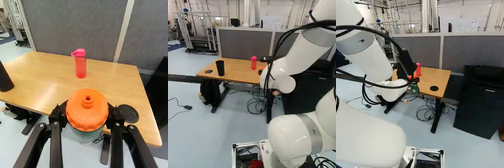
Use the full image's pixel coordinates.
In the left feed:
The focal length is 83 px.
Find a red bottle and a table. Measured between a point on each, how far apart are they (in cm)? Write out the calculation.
Red bottle: at (80, 67), depth ≈ 50.8 cm
Table: at (118, 80), depth ≈ 55.6 cm
Offset across the image ≈ 26.0 cm
Depth offset = 55.6 - 50.8 = 4.8 cm
Straight-line distance = √(offset across the image² + depth offset²) = √(26.0² + 4.8²) = 26.4 cm
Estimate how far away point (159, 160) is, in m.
0.749
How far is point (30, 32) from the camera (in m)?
0.790
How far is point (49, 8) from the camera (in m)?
0.640
